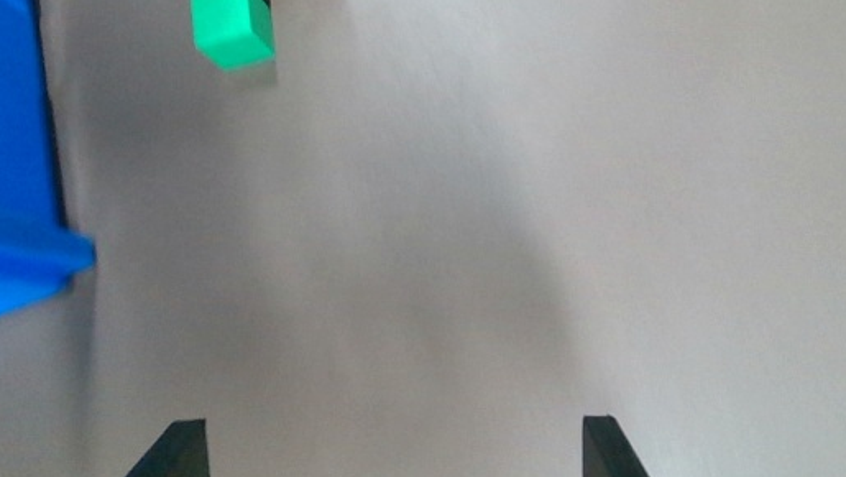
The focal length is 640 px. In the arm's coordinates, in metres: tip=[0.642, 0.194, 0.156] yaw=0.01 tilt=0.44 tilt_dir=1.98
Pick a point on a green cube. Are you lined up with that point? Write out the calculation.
Green cube: pixel (230, 13)
Where the gripper would land: (472, 406)
Gap right in the picture ~ -0.127 m
Gap up in the picture ~ 0.214 m
Picture right, in the arm's axes = (cos(yaw), sin(yaw)) = (cos(0.01), sin(0.01)) = (1.000, 0.010)
Picture up, in the arm's axes = (-sin(yaw), cos(yaw)) = (-0.010, 1.000)
Move = gap right * picture right + gap up * picture up = -0.127 * (1.000, 0.010) + 0.214 * (-0.010, 1.000) = (-0.129, 0.213) m
Goal = tip + move = (0.642, 0.194) + (-0.129, 0.213) = (0.513, 0.407) m
Distance to move = sqrt((-0.129)**2 + 0.213**2) = 0.249 m
Lined up (within 0.02 m)? 0.249 >= 0.02, so no
